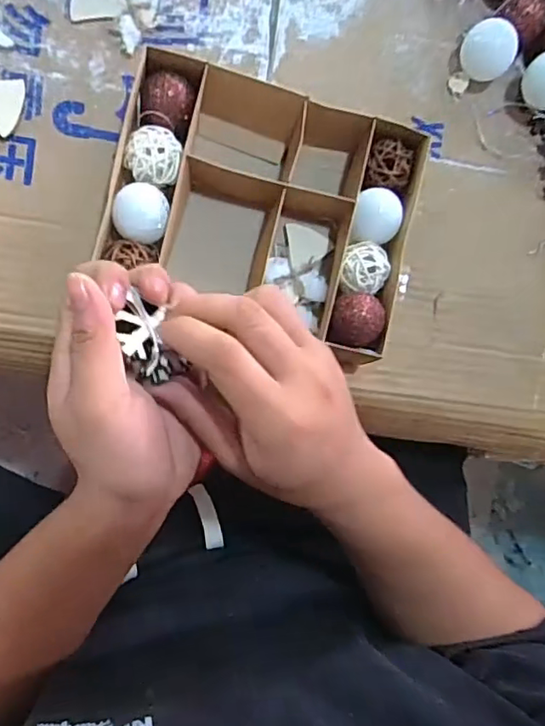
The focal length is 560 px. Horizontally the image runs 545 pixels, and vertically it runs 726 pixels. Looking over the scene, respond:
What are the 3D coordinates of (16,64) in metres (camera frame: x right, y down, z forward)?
(-0.181, -0.207, 0.410)

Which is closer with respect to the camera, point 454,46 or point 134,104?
point 134,104

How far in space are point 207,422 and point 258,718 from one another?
161 millimetres

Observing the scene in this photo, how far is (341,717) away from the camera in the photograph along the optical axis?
0.288 m

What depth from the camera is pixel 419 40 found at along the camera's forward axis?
470 millimetres

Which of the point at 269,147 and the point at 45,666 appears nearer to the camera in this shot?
the point at 45,666

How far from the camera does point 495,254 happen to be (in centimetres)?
46.1

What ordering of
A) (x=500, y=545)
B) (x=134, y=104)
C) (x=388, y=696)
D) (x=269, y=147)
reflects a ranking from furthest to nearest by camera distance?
1. (x=500, y=545)
2. (x=269, y=147)
3. (x=134, y=104)
4. (x=388, y=696)

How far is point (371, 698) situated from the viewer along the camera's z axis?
304 mm

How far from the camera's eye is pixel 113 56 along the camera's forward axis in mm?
421

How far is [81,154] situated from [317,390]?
266 millimetres

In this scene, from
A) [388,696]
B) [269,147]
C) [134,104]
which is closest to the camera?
[388,696]

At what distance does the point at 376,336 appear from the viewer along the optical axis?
1.289 feet

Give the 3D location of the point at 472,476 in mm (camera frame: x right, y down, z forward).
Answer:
(418, 245, 1196)

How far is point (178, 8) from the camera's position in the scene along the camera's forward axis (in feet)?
1.424

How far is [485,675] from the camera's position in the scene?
0.329 metres

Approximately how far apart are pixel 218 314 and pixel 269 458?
74 mm

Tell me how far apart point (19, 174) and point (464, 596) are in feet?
1.378

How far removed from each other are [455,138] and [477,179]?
36 millimetres

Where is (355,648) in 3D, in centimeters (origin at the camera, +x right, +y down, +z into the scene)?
(5.4, 18.7, 35.4)

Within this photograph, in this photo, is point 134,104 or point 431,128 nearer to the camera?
point 134,104

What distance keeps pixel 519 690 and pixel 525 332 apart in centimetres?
26.4

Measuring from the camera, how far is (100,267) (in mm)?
282
